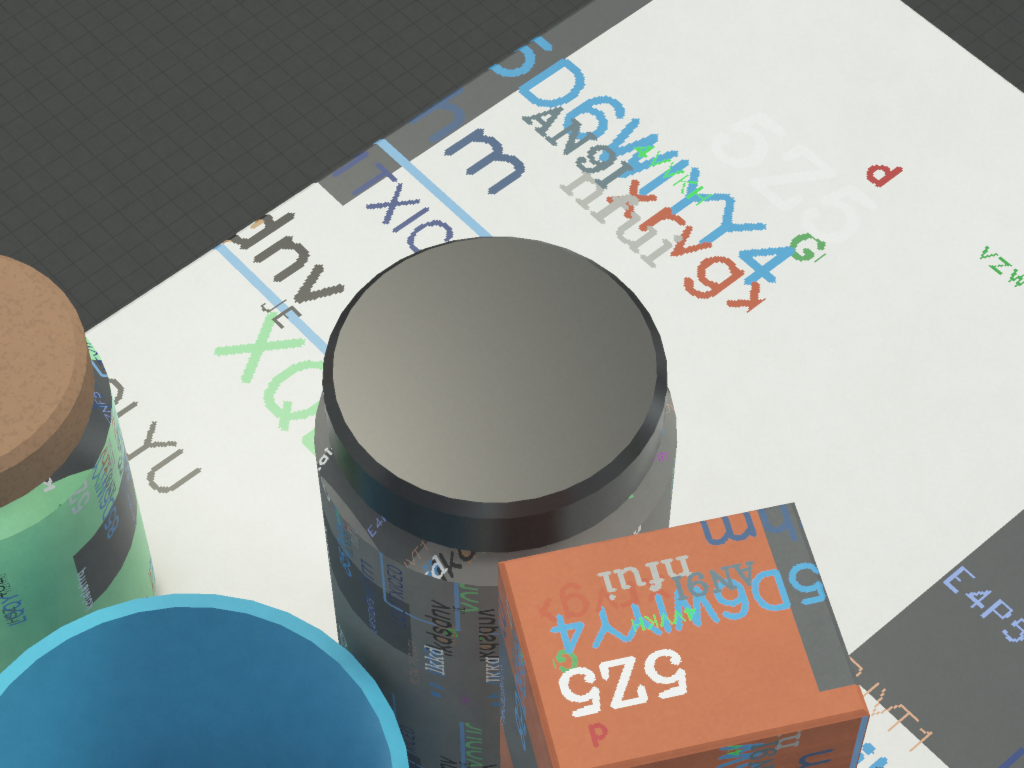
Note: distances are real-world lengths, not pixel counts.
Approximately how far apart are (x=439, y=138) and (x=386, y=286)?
8.49 inches

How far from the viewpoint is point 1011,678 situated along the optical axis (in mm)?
557

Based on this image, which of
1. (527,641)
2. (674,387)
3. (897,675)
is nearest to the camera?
(527,641)

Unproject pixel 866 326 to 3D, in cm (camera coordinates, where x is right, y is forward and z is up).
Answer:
(8.9, 61.4, 1.4)

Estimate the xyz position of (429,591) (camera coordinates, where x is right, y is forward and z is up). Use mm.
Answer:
(-15, 432, -37)

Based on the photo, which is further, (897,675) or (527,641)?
(897,675)

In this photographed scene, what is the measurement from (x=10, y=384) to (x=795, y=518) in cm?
19.1

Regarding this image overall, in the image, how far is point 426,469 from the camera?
417mm

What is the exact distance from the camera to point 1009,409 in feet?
1.966

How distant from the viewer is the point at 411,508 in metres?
0.417

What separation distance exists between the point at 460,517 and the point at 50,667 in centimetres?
10.1

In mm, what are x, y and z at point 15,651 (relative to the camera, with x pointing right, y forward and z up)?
(-105, 520, -57)

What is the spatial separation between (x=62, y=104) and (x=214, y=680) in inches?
40.70

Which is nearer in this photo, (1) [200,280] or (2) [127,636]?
(2) [127,636]

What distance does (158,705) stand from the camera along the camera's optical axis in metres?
0.499

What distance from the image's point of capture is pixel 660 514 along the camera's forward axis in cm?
44.3

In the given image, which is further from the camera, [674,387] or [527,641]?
[674,387]

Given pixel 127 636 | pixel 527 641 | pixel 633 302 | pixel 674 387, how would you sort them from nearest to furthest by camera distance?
pixel 527 641
pixel 633 302
pixel 127 636
pixel 674 387

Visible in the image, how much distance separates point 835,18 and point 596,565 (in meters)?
0.357

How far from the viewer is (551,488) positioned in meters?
0.414

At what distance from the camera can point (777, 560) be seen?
0.349 meters

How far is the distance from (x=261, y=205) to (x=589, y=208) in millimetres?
818

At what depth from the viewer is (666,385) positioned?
0.429 metres
